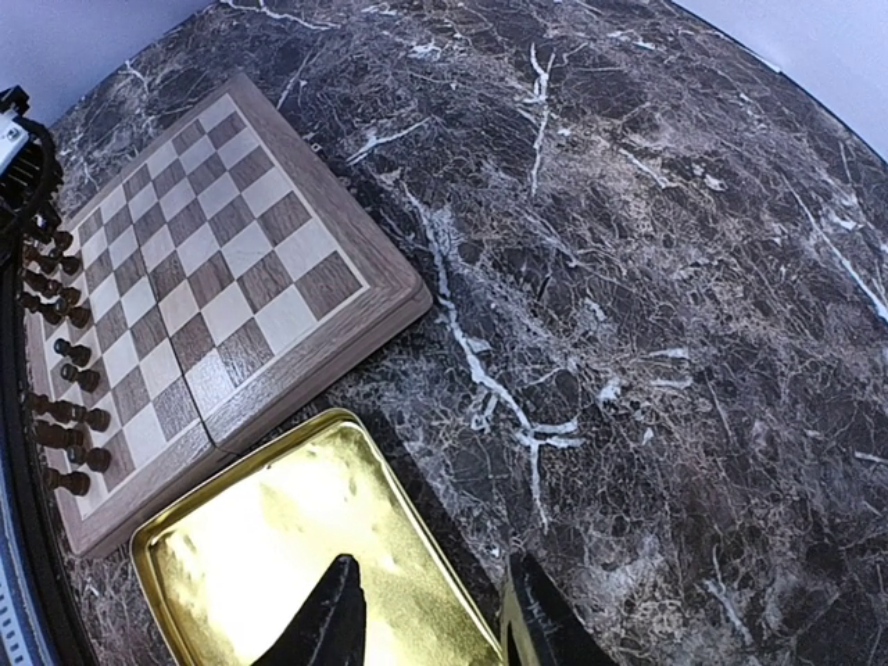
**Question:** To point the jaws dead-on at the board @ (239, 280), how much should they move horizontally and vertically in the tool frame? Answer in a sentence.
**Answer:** Lining up the fingers on the board means moving them 0.12m to the left and 0.00m up.

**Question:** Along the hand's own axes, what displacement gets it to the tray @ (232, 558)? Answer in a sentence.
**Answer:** In the tool frame, the offset from the fingertips to the tray @ (232, 558) is 0.11m to the left, 0.13m down and 0.09m forward.

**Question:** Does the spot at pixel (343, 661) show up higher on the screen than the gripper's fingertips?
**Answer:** No.

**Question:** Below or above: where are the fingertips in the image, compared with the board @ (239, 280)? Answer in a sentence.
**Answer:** In the image, the fingertips are below the board @ (239, 280).

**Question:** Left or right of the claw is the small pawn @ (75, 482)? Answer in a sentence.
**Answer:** To line up with the small pawn @ (75, 482), the gripper must shift left.

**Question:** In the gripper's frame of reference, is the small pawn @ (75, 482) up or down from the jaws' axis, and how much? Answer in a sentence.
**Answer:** The up/down move of the end effector in its own frame that lines it up with the small pawn @ (75, 482) is 0.10m down.

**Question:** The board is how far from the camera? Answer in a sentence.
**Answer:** In this image, the depth of the board is roughly 0.27m.

